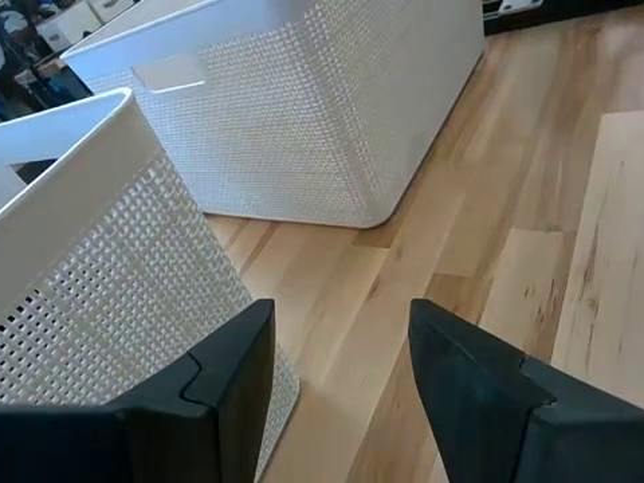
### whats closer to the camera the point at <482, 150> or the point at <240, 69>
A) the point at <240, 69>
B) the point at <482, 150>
A) the point at <240, 69>

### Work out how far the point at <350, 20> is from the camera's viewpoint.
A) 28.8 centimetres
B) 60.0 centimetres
A) 28.8 centimetres

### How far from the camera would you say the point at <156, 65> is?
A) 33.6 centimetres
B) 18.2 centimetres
A) 33.6 centimetres

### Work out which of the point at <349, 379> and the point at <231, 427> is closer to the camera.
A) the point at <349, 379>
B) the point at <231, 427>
B) the point at <231, 427>

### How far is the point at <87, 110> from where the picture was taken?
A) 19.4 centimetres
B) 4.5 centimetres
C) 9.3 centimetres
A) 19.4 centimetres

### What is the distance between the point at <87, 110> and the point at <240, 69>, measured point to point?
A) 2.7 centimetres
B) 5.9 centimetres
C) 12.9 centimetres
C) 12.9 centimetres

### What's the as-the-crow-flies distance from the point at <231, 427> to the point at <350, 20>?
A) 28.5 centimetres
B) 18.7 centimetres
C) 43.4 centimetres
A) 28.5 centimetres

